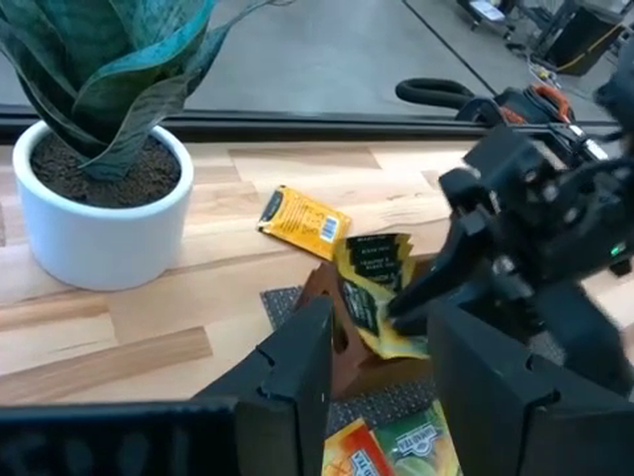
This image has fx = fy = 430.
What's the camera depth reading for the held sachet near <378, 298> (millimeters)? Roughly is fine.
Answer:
Roughly 286 mm.
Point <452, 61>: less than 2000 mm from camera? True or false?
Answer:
False.
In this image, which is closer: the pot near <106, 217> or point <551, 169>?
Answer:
Point <551, 169>.
